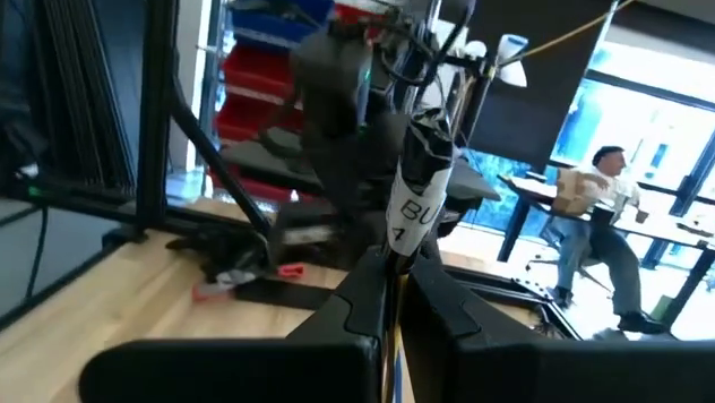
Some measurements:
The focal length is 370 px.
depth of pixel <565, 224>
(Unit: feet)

about 7.9 ft

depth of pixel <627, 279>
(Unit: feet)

about 7.4 ft

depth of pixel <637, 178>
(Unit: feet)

about 11.1 ft

